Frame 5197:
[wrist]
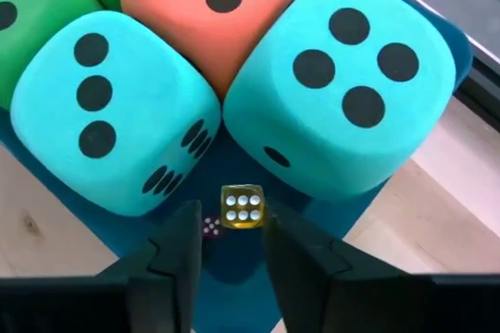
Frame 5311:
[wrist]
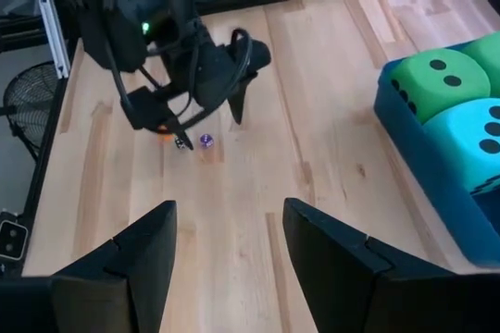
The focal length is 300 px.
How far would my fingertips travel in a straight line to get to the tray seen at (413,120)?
324 mm
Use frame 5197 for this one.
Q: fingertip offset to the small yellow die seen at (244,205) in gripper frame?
2 mm to the right, 6 mm up, 3 mm back
